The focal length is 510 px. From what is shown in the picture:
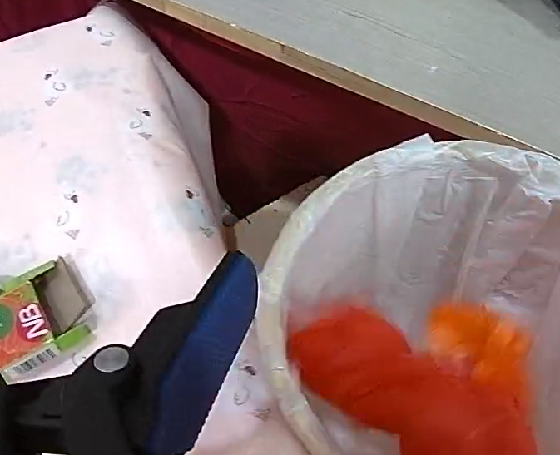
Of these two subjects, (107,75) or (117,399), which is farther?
(107,75)

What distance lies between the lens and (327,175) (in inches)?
24.62

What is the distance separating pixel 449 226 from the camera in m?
0.371

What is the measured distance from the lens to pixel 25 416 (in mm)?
81

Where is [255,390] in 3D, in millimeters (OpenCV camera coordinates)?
(-16, 82, 248)

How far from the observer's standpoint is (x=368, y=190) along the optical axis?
320mm

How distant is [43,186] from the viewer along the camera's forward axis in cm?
31.3

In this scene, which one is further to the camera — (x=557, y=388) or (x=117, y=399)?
(x=557, y=388)

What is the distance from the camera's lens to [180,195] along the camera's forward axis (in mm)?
317

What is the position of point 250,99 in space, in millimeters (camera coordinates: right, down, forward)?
(-37, -145, 577)

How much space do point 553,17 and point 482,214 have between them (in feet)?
0.726

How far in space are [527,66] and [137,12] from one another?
35.2 centimetres

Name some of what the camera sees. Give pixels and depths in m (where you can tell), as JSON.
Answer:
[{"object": "white-lined trash bin", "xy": [329, 207], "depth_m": 0.297}, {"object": "table", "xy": [22, 149], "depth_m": 0.328}, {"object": "larger red-orange plastic bag", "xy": [429, 407]}, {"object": "small red-and-green carton", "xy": [30, 319], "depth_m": 0.247}]

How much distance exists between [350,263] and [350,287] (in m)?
0.037

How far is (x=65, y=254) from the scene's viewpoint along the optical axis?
29.0 centimetres

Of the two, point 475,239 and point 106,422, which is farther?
point 475,239

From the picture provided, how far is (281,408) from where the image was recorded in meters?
0.237

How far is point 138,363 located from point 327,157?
0.526 meters
